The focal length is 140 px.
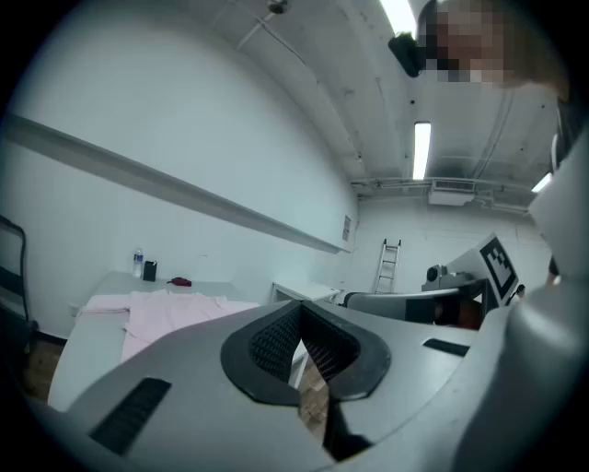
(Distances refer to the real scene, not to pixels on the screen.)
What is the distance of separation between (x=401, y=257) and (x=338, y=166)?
2.37 meters

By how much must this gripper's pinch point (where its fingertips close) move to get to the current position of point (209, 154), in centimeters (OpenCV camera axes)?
(-65.0, -64.0, 71.8)

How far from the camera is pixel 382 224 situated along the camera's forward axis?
10.017 feet

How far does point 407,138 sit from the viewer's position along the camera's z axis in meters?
1.56

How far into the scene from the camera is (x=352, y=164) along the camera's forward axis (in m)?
2.38

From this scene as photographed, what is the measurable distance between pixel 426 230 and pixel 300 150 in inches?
121.77

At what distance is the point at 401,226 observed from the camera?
109.07 inches

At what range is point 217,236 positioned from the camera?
1090 mm

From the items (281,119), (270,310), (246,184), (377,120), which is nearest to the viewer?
(270,310)

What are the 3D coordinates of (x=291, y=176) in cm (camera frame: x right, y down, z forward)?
(-7.0, -66.1, 150.0)

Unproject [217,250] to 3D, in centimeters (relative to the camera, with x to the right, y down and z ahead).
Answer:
(-69.3, 13.4, 110.3)

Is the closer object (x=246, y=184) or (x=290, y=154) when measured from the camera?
(x=246, y=184)

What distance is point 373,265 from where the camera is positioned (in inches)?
116.90

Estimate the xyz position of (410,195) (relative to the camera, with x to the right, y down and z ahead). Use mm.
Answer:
(2750, -946, 2751)

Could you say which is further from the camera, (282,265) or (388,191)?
(388,191)

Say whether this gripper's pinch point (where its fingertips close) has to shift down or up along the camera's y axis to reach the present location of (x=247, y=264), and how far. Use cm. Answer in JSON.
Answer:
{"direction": "down", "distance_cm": 24.3}

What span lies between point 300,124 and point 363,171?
60.24 inches

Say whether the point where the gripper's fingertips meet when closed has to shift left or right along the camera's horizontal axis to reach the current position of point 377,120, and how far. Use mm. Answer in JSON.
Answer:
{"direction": "right", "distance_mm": 1138}

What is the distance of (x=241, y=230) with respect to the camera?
4.132 feet

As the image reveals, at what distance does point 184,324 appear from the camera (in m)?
0.45

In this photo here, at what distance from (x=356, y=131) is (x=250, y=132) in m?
1.69

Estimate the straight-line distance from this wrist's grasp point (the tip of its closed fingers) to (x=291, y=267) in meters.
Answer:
1.78

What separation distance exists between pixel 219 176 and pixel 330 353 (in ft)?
3.81

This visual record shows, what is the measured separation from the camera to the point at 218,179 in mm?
914

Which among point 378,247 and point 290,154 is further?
point 378,247

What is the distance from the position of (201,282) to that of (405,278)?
3494 mm

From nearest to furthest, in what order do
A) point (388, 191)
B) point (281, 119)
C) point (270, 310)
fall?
point (270, 310), point (281, 119), point (388, 191)
